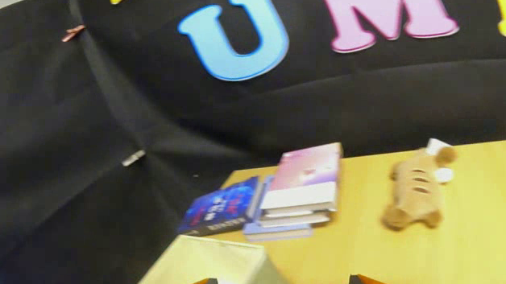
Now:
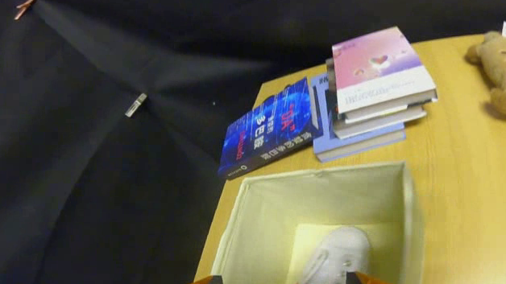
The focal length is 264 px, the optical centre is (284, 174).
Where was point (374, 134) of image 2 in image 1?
[287, 228]
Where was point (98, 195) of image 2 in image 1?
[80, 219]
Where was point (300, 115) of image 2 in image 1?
[242, 204]
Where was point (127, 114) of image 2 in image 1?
[124, 163]
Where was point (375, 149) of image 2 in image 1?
[285, 239]
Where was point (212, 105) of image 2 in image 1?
[193, 177]
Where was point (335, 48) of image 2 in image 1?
[286, 155]
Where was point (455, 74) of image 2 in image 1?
[374, 186]
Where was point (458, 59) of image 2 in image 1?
[383, 173]
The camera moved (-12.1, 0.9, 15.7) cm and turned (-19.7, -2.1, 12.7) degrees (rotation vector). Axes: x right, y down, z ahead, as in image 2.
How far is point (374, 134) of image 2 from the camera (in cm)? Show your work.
In image 1: (287, 228)
Lens distortion: too large to triangulate
Depth ≈ 41.1 cm
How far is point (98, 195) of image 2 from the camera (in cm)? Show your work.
In image 1: (80, 219)
Lens distortion: too large to triangulate
Depth ≈ 70.9 cm
